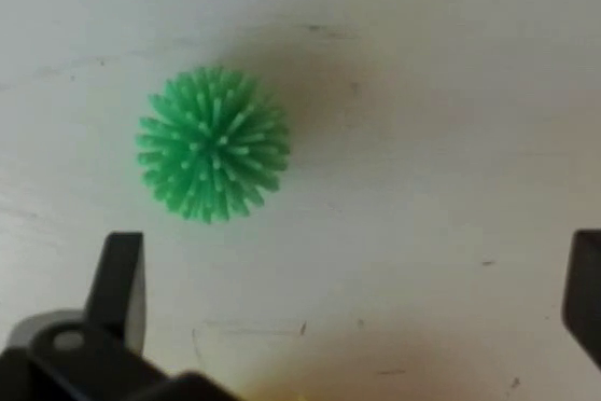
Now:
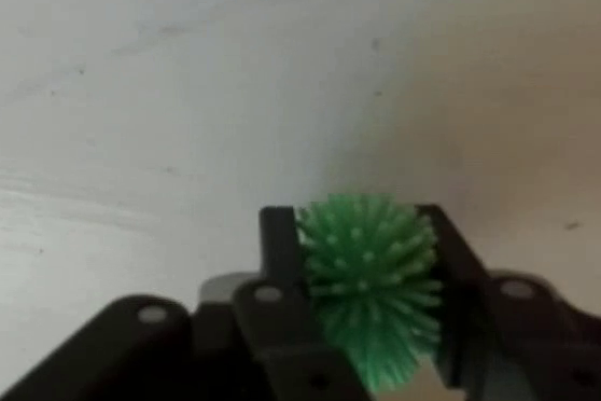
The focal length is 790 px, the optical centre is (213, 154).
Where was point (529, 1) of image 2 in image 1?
[481, 72]
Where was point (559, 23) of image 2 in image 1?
[501, 93]
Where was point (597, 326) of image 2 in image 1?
on the gripper
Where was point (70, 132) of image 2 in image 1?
[81, 114]
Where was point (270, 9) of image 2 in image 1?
[273, 40]
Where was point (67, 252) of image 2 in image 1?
[57, 220]
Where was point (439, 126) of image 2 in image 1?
[394, 162]
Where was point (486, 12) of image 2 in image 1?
[446, 74]
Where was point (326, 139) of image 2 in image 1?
[300, 157]
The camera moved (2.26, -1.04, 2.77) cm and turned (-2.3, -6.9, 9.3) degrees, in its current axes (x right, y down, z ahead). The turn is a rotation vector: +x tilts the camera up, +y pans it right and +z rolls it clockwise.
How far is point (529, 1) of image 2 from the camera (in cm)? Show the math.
Match in image 1: (481, 72)
Lens distortion: small
With the camera's turn undone = (481, 72) rotated by (2.3, 6.9, -9.3) degrees = (573, -18)
Shift in x = 573 − 529 = 44 px
Pixels from centre = 573 − 213 = 360 px
Depth = (focal length × move right − pixels from centre × move ahead) / shift = (790 × 2.26 − 360 × 2.77) / 44 = (1785.4 − 997.2) / 44 = 788.2 / 44 = 17.9 cm
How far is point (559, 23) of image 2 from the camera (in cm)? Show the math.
Match in image 1: (501, 93)
Lens distortion: small
With the camera's turn undone = (501, 93) rotated by (2.3, 6.9, -9.3) degrees = (598, 0)
Shift in x = 598 − 559 = 39 px
Pixels from centre = 598 − 213 = 385 px
Depth = (focal length × move right − pixels from centre × move ahead) / shift = (790 × 2.26 − 385 × 2.77) / 39 = (1785.4 − 1066.45) / 39 = 718.95 / 39 = 18.4 cm
